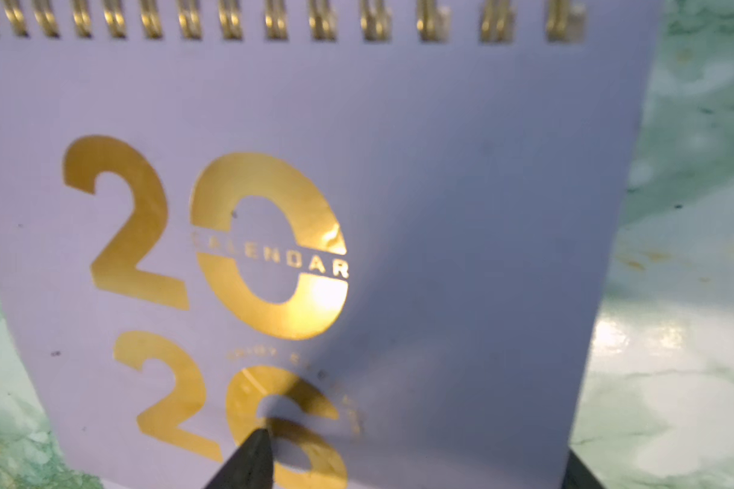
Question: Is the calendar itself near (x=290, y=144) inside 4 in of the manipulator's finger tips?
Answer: Yes

